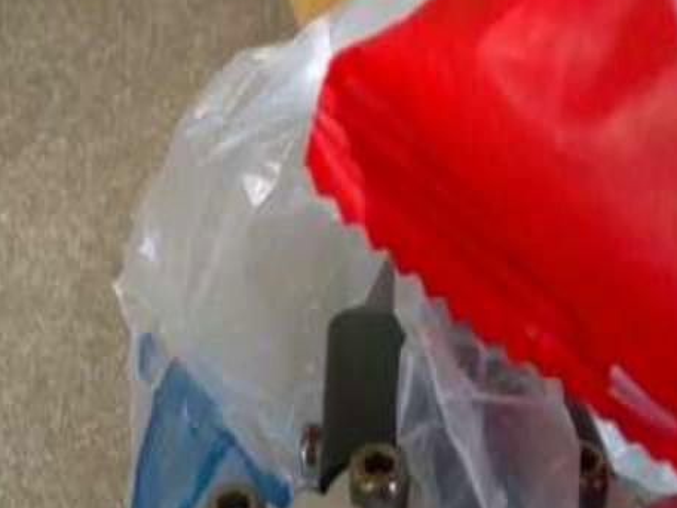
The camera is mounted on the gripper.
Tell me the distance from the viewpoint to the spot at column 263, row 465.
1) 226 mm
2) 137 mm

2

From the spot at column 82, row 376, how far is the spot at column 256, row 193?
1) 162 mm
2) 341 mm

2

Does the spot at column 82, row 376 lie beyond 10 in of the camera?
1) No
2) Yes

2

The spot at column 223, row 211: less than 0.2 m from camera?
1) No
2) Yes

2

